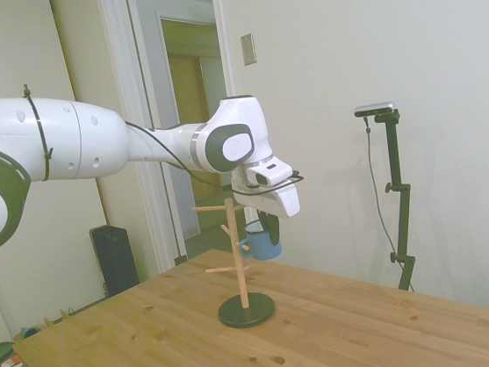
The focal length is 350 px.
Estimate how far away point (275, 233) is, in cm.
81.9
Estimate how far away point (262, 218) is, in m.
0.812
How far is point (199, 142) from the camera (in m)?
0.632
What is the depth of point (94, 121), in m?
0.467
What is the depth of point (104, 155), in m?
0.481
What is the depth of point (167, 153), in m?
0.687
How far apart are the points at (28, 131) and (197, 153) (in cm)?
27.5
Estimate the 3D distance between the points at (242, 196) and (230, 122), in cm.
21.9
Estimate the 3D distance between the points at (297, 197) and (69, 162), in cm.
41.7
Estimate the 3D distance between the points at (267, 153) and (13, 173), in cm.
44.5
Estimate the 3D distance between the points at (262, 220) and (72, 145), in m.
0.455
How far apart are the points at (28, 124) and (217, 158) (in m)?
0.289
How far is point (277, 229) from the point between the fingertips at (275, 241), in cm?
3.5
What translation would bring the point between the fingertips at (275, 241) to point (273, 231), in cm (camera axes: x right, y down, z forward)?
-0.5, -2.5, -2.8
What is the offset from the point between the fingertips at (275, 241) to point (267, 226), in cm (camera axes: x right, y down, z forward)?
-1.9, -3.7, -2.6
